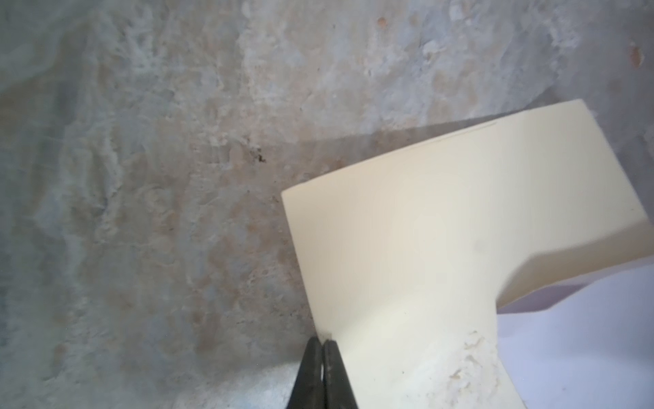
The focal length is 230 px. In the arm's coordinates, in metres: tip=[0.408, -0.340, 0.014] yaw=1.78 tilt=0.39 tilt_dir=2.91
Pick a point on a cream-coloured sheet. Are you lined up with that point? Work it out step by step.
Cream-coloured sheet: pixel (502, 208)
Spot straight below the gripper: (312, 343)
Offset right in the image ≈ 0.084 m
Offset up in the image ≈ 0.054 m
Image right, in the arm's axes = (cos(yaw), sin(yaw)) = (cos(1.78), sin(1.78)) = (-0.208, 0.978)
Image up, in the arm's axes = (-sin(yaw), cos(yaw)) = (-0.978, -0.208)
Move = offset right × image right + offset up × image up = 0.084 × (-0.208, 0.978) + 0.054 × (-0.978, -0.208) = (-0.070, 0.071) m
New position = tip + move = (0.408, -0.340) + (-0.070, 0.071) = (0.338, -0.269) m
Distance to move = √((-0.070)² + 0.071²) = 0.100 m
Lined up (within 0.02 m)? 0.100 ≥ 0.02, so no
